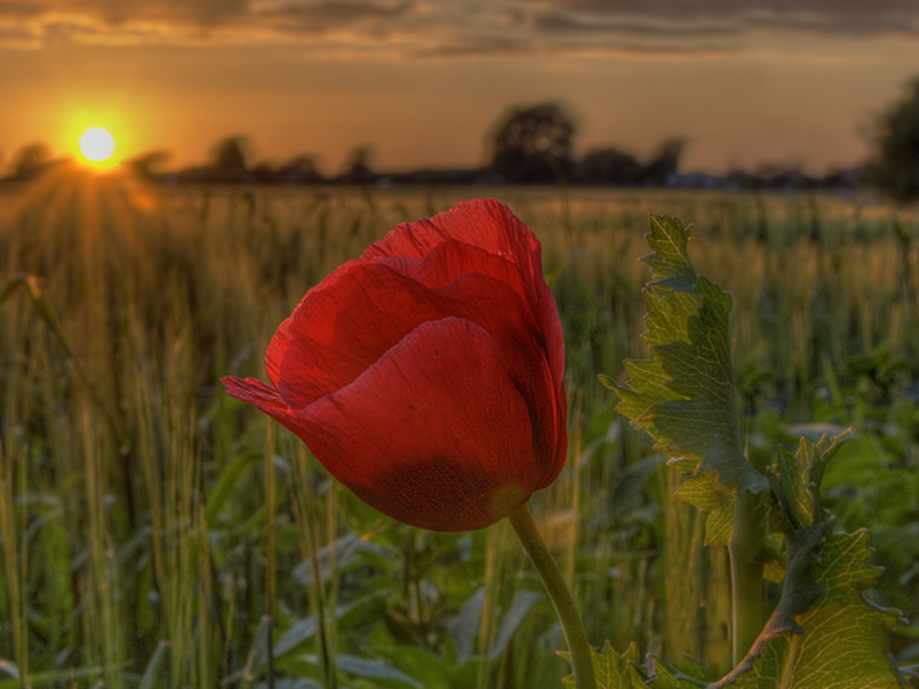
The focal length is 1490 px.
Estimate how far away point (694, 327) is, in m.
0.330
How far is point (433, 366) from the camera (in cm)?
32.3
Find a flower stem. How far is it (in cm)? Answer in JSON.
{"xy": [572, 637], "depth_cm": 33.5}
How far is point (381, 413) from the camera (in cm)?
32.5
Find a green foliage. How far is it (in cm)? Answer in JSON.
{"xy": [803, 634], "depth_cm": 33.3}
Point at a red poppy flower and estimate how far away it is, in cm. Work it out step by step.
Position in the image: (428, 369)
Opposite edges: (372, 506), (497, 203)
Size in the image = √((497 - 372)² + (506 - 203)²) = 328 px
Actual size ≈ 7.4 cm
Distance = focal length × actual size / size in the image = 1490 × 7.4 / 328 = 33.6 cm
